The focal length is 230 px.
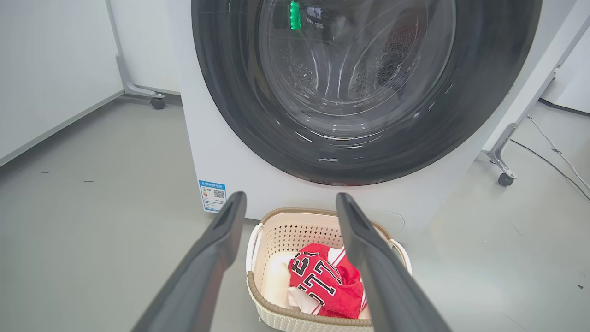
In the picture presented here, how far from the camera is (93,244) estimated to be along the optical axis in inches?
17.72

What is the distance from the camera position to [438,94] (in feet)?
1.22

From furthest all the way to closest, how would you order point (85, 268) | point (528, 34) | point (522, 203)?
point (522, 203), point (85, 268), point (528, 34)

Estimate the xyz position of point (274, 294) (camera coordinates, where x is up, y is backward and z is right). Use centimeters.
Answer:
(-22.7, -43.3, -4.3)

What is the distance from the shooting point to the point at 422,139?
1.309 feet

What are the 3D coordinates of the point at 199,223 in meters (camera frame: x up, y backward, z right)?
(-0.116, -0.558, -0.239)

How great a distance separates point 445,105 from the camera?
372mm

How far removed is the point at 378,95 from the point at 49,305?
26.85 inches

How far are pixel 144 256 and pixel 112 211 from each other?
0.15m

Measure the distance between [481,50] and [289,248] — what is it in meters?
0.49

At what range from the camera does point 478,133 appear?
39.6 cm

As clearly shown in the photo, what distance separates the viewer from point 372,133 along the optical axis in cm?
42.2

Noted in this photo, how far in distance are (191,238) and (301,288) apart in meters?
0.28

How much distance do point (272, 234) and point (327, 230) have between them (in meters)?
0.12

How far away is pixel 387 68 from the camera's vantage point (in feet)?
1.28

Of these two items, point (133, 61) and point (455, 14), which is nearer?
point (455, 14)

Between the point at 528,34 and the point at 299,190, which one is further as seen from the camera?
the point at 299,190

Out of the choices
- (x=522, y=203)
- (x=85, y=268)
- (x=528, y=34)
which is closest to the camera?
(x=528, y=34)

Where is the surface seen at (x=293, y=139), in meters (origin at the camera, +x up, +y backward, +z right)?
(0.071, -0.436, -0.004)

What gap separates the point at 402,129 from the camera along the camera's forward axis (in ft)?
1.34

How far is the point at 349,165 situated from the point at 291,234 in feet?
0.65

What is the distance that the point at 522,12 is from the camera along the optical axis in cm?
28.0

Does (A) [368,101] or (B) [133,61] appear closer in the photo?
(A) [368,101]
